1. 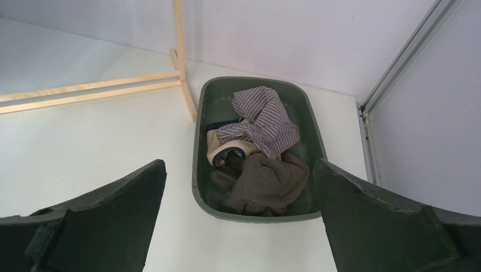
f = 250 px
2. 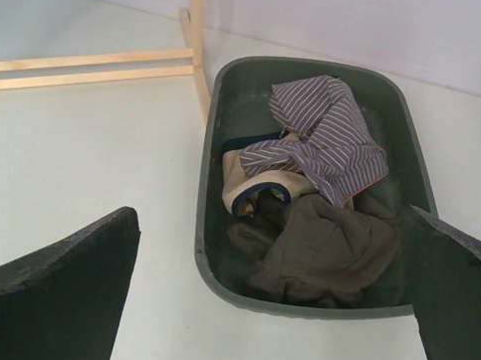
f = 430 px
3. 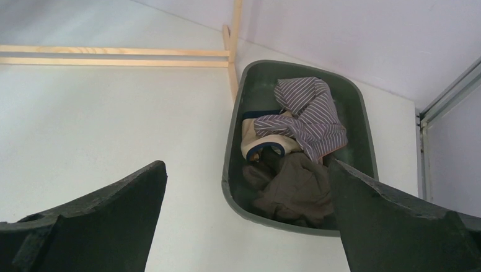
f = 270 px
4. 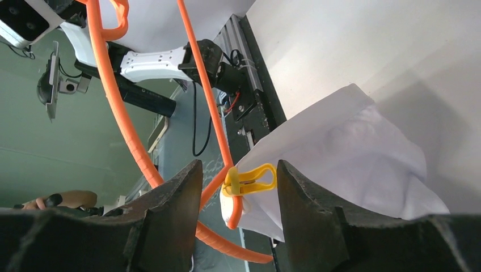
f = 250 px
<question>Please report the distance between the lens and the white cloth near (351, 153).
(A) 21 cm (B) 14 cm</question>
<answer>(A)</answer>
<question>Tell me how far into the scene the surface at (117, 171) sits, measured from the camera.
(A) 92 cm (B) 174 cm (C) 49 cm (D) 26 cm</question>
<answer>(B)</answer>
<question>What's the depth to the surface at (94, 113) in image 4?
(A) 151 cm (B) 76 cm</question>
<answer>(A)</answer>
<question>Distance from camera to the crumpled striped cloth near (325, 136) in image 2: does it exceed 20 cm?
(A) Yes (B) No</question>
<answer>(A)</answer>
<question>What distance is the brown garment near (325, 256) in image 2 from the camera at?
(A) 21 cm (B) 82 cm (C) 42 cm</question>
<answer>(C)</answer>
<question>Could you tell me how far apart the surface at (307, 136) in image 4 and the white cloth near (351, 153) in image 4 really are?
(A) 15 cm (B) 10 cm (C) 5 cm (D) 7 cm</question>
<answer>(C)</answer>
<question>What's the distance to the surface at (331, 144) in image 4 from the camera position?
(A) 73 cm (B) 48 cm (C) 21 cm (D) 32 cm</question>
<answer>(C)</answer>
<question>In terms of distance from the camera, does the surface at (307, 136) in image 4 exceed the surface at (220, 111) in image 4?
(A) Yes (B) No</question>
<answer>(B)</answer>
